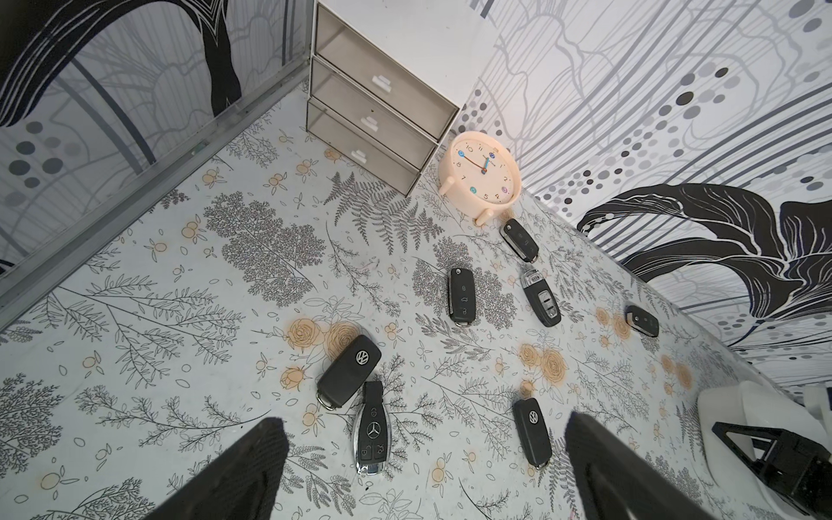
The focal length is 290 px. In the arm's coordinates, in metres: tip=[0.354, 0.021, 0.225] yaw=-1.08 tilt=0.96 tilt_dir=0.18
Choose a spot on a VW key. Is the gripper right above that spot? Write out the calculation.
VW key: pixel (532, 430)
Spot straight below the gripper: (329, 413)
Gap right in the picture ≈ 0.226 m
Gap up in the picture ≈ -0.020 m
Picture right, in the arm's axes = (cos(yaw), sin(yaw)) = (cos(-1.08), sin(-1.08)) = (0.471, -0.882)
Picture up, in the arm's axes = (-sin(yaw), cos(yaw)) = (0.882, 0.471)
Move = gap right × picture right + gap up × picture up = 0.226 × (0.471, -0.882) + (-0.020) × (0.882, 0.471) = (0.089, -0.209) m
New position = tip + move = (0.354, 0.021) + (0.089, -0.209) = (0.443, -0.188) m
Distance to move = √(0.089² + (-0.209)²) = 0.227 m
Lined up (within 0.02 m)? 0.227 ≥ 0.02, so no
